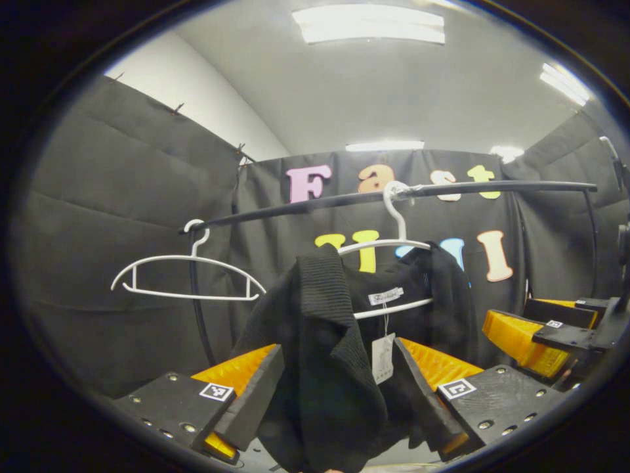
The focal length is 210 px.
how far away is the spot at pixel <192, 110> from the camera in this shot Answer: The camera is 1172 millimeters from the spot at pixel <192, 110>.
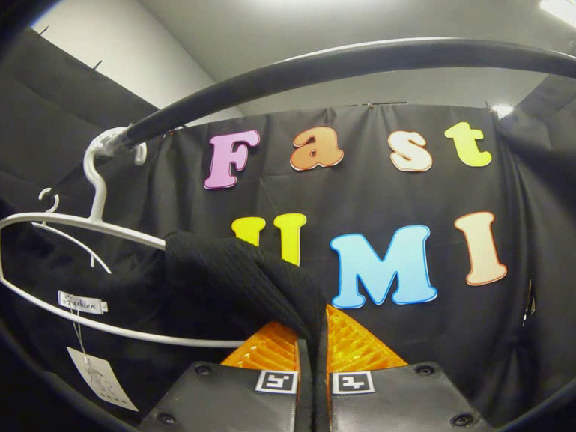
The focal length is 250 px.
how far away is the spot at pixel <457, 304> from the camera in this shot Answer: The camera is 609 millimeters from the spot at pixel <457, 304>.
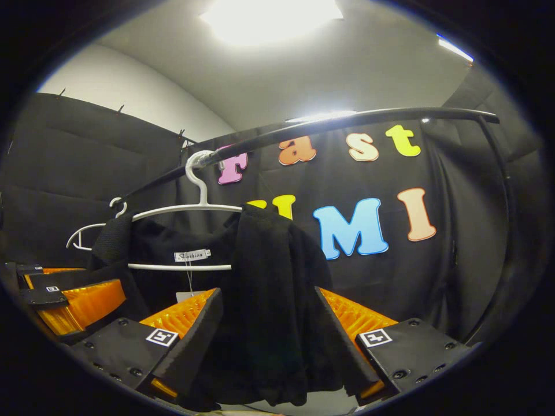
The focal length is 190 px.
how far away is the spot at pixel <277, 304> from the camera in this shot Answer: The camera is 211 millimeters from the spot at pixel <277, 304>.
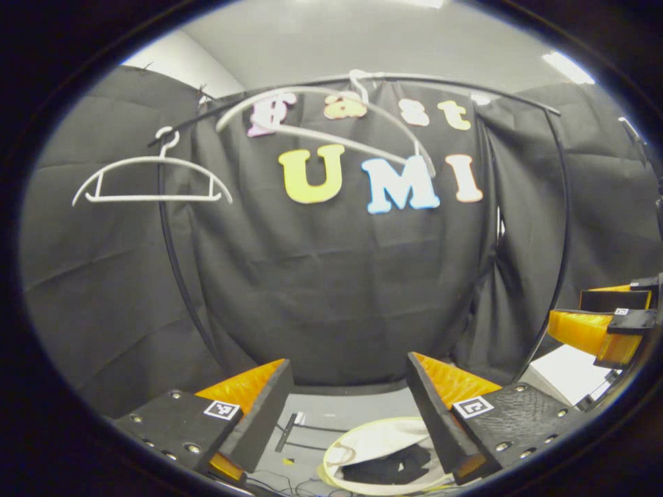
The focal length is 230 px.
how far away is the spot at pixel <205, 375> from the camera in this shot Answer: The camera is 831 millimeters from the spot at pixel <205, 375>.
